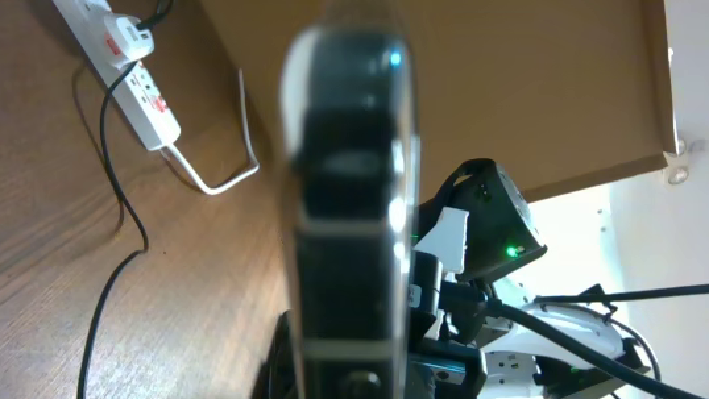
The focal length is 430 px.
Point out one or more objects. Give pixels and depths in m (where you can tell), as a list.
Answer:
- phone (348,195): 0.050 m
- socket (149,104): 0.534 m
- charger cable (132,216)

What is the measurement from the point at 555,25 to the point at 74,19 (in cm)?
76.4

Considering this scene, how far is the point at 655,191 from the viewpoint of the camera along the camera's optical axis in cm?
265.7

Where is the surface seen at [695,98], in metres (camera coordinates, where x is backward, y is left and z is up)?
(-2.381, -1.958, 0.582)

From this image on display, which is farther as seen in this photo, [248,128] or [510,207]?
[248,128]

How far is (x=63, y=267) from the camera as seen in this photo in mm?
379

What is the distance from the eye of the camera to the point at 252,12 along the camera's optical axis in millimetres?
854

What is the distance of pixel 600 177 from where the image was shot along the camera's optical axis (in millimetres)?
889

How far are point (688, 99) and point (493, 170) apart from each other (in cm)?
288.0

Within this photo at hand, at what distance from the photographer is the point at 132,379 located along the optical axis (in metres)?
0.406

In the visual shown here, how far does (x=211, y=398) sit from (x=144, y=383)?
10.6 cm

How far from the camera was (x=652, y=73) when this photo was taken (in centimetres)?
80.3

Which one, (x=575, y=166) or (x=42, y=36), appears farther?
(x=575, y=166)

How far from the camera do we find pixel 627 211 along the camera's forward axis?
9.010 ft

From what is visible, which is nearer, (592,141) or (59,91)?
(59,91)

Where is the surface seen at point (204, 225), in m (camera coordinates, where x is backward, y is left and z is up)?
(-0.606, 0.209, -0.038)

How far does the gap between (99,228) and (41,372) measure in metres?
0.145

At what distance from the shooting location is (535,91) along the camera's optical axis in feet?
2.763
